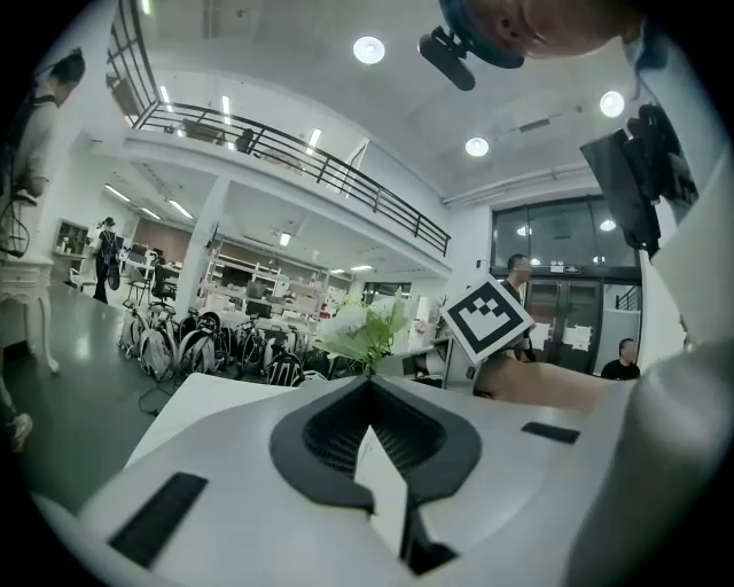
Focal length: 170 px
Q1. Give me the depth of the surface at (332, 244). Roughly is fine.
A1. 426 cm.

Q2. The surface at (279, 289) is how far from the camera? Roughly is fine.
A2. 617 cm.

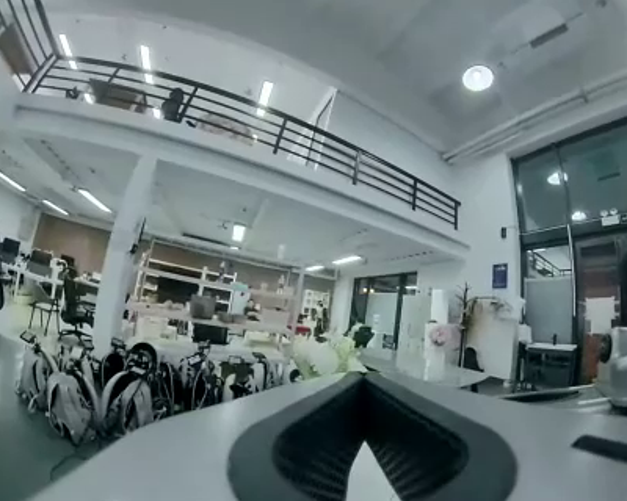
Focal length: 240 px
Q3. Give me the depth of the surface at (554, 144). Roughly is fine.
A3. 279 cm.

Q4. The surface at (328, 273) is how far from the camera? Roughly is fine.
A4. 692 cm.

